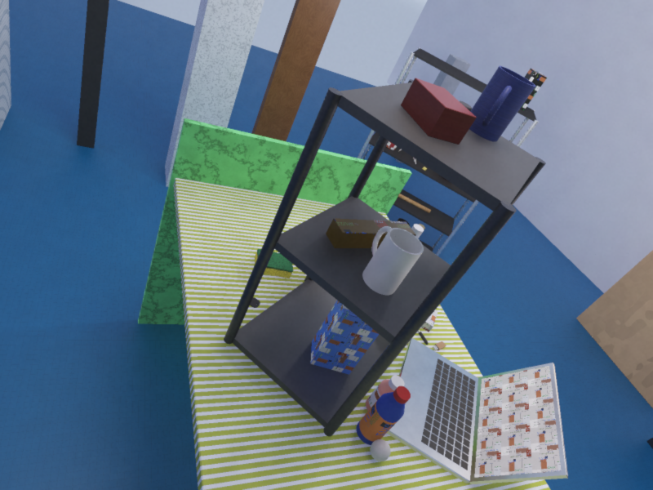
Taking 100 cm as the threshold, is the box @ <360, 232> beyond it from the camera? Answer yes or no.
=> No
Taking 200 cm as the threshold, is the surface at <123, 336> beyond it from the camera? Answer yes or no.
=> No
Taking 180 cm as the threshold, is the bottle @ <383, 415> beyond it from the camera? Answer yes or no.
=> No
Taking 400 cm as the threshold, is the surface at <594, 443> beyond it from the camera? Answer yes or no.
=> No
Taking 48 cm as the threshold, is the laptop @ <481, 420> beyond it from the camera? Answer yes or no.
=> Yes
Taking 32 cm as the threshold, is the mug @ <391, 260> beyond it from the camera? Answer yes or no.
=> Yes
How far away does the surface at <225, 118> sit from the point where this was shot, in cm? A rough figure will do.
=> About 220 cm
